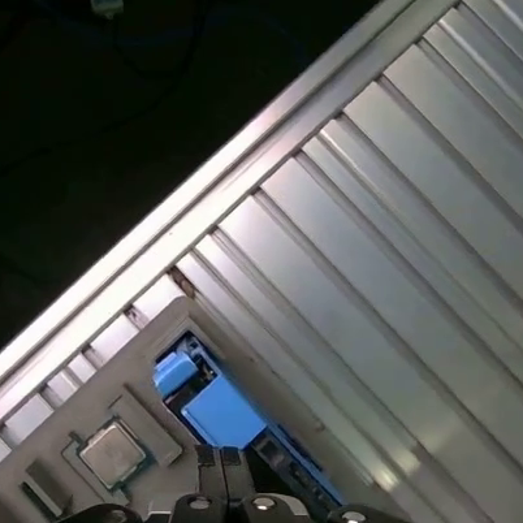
Confirm or deny: the processor chip is wider than 2 cm. yes
